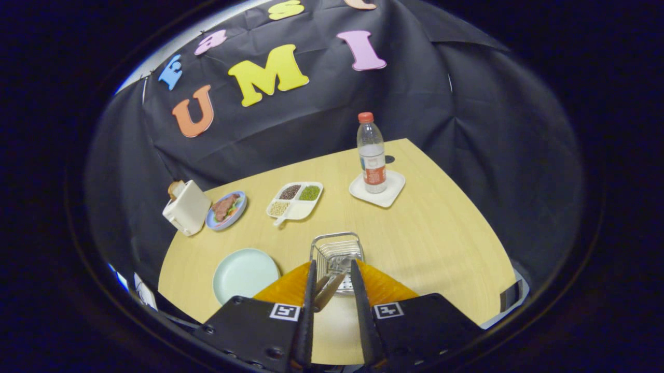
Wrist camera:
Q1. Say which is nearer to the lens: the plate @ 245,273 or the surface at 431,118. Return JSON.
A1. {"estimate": "plate @ 245,273"}

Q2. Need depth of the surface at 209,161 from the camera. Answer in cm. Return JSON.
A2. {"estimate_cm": 75.7}

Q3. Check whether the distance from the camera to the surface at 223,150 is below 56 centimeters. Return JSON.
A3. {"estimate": false}

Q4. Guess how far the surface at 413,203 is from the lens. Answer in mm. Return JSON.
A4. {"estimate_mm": 371}

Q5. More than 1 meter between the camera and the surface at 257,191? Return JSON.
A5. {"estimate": false}

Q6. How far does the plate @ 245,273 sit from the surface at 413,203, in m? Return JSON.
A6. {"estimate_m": 0.444}

